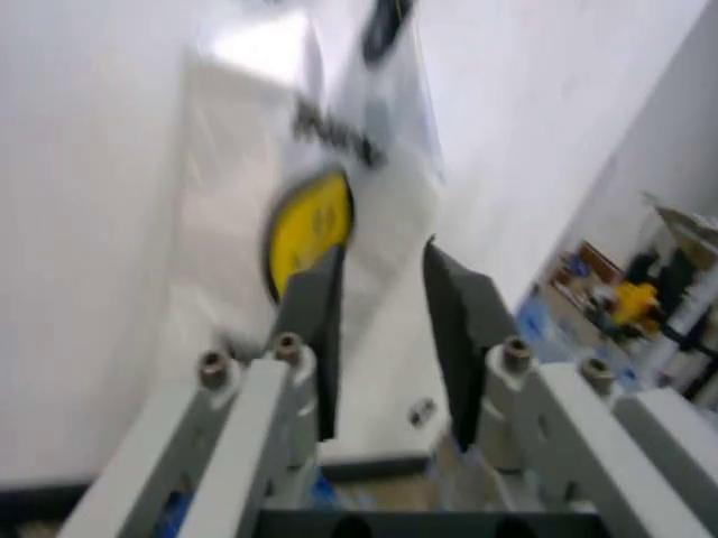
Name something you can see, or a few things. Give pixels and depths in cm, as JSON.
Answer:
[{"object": "wall", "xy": [90, 224], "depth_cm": 32.6}]

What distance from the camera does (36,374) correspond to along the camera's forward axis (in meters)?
0.37

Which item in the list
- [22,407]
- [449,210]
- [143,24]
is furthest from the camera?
[449,210]

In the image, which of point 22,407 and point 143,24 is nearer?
point 143,24

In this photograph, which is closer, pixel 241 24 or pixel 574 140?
pixel 241 24

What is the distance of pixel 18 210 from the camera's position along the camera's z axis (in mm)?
297

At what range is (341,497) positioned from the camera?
2.181 feet

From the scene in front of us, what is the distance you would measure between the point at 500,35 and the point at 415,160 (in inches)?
6.01

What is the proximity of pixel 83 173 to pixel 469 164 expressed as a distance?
0.44 metres

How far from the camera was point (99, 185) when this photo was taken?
0.31 metres

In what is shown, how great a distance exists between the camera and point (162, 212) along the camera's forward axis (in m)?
0.34

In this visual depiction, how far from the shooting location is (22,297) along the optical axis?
33.2cm

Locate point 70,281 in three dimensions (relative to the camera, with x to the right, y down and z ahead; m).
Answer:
(-0.277, 0.008, 0.344)

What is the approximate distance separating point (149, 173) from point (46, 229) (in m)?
0.10

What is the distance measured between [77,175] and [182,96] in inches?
4.01

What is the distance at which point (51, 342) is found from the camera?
364 millimetres

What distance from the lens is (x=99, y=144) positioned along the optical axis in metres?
0.30

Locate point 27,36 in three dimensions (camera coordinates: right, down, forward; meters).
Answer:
(-0.230, -0.122, 0.249)
